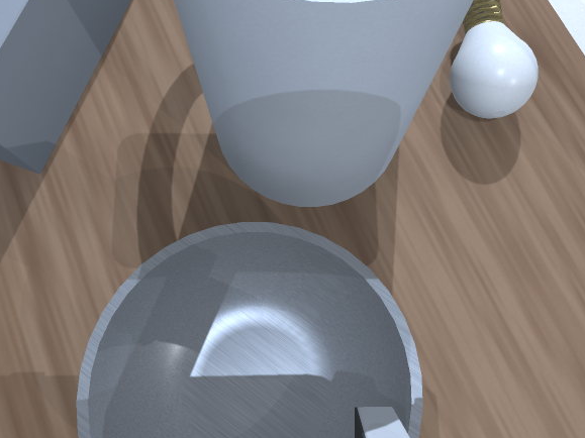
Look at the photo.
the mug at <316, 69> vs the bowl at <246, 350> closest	the mug
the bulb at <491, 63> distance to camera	171 millimeters
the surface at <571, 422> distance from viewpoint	169 millimeters
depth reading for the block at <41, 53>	167 millimeters
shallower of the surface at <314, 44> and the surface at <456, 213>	the surface at <314, 44>
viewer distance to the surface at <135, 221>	185 millimeters
